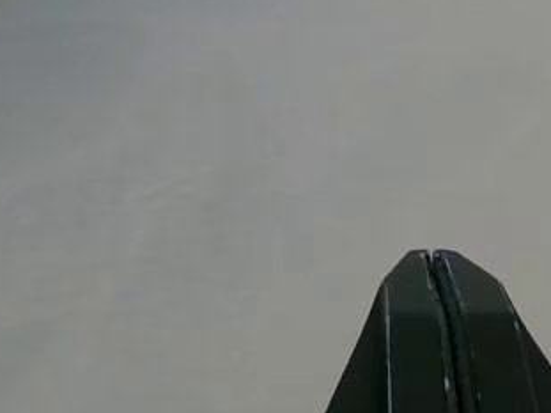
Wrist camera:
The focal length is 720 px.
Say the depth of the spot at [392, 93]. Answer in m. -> Its depth is about 0.497 m.
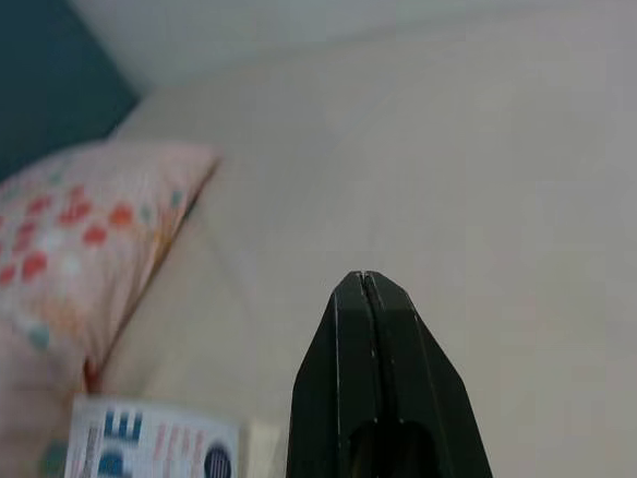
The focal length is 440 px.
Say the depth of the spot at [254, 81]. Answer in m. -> Its depth is about 0.860 m.
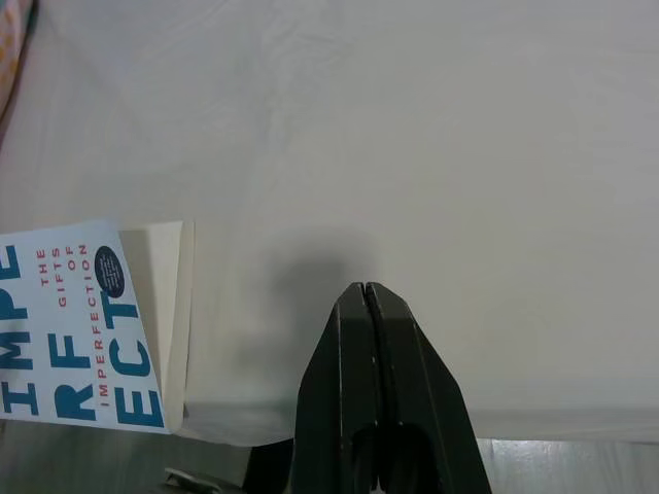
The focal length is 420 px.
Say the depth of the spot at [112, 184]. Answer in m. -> Its depth is about 0.337 m.
